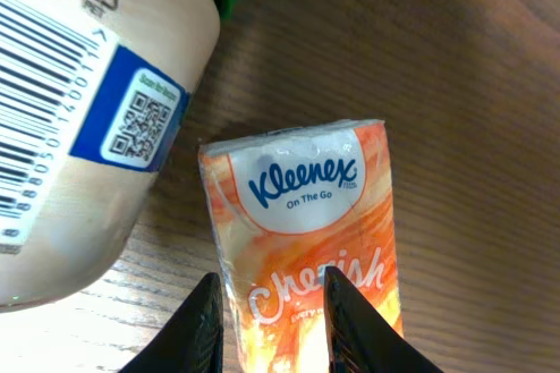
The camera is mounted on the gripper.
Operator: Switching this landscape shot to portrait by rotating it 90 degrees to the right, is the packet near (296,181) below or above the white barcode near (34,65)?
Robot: Below.
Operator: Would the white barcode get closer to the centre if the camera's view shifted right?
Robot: No.
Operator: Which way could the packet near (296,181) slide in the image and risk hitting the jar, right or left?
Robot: Left.
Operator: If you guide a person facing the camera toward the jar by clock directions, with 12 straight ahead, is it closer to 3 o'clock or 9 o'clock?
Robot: 3 o'clock.
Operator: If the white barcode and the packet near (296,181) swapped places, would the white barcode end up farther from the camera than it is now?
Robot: Yes.
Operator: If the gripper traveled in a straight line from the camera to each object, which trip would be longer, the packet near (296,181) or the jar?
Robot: The packet.
